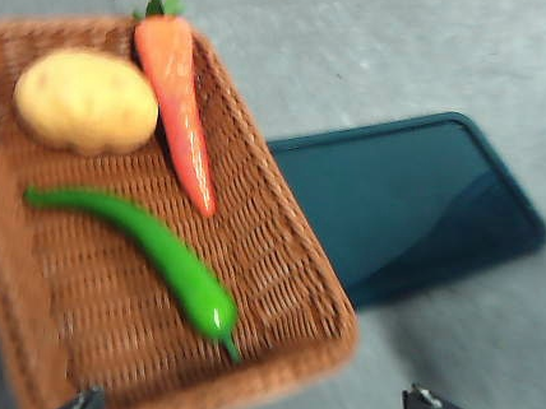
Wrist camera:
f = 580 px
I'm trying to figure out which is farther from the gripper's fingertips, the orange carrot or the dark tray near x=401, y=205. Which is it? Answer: dark tray
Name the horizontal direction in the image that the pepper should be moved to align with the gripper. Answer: right
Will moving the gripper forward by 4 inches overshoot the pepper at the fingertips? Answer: nope
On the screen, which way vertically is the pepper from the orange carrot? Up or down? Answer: down
